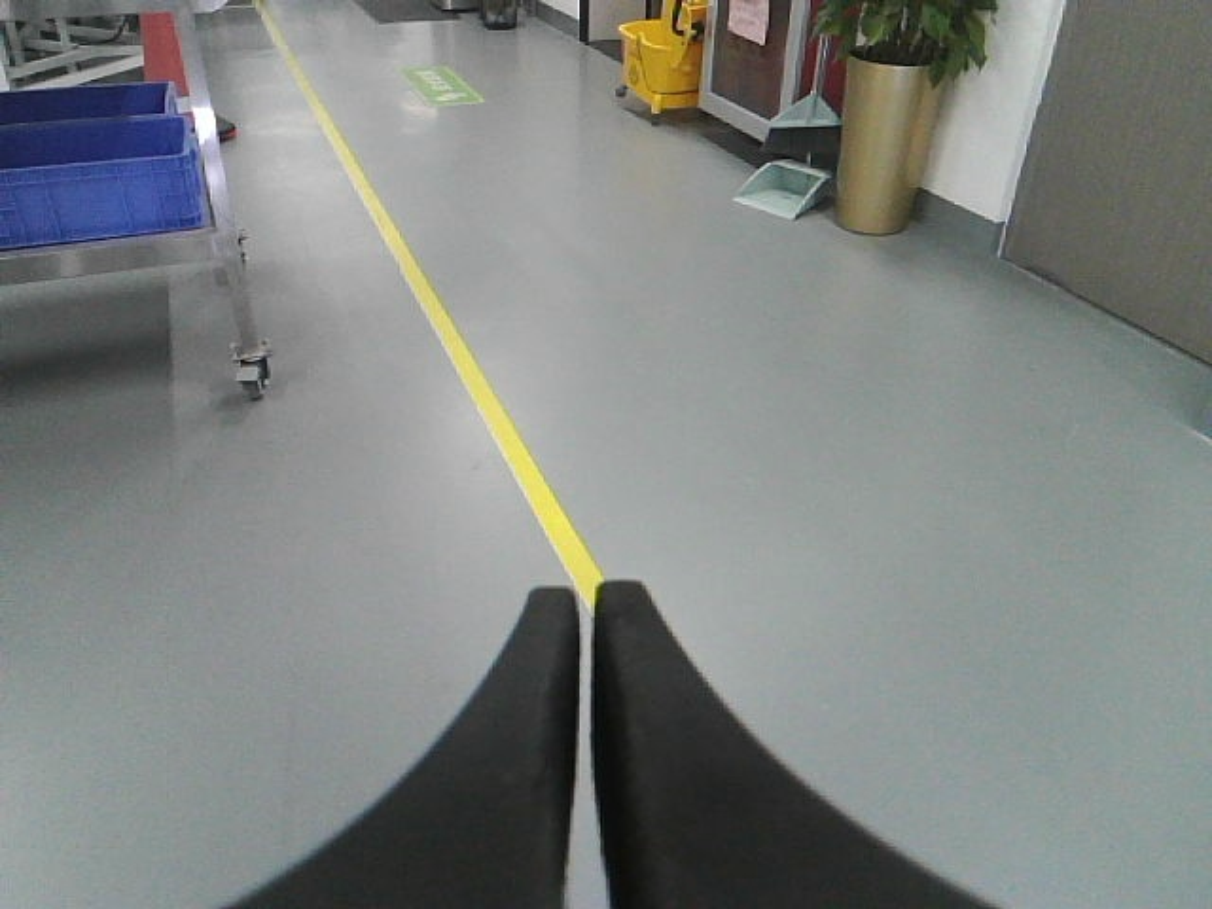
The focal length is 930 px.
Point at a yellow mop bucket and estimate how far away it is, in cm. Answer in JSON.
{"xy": [661, 63], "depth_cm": 392.1}
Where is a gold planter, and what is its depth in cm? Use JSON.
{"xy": [881, 142], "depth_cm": 284.6}
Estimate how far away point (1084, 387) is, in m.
2.204
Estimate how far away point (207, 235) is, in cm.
191.2
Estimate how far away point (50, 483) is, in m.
1.731
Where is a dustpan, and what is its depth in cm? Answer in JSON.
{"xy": [781, 186], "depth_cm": 325.4}
